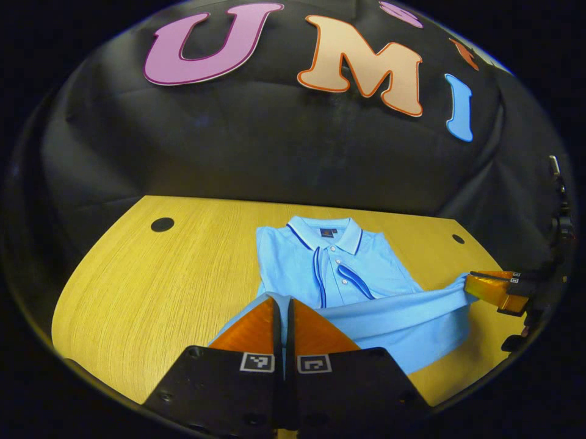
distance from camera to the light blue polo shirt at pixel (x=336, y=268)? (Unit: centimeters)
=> 30.6 centimeters
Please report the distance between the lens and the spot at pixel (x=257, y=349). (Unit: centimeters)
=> 7.4 centimeters
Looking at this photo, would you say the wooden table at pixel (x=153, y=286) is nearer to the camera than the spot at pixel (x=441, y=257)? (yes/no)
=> yes
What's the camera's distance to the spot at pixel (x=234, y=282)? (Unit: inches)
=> 9.9 inches
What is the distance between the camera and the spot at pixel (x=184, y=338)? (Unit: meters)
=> 0.159 meters
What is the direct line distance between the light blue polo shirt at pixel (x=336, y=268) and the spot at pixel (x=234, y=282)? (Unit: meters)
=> 0.164 meters
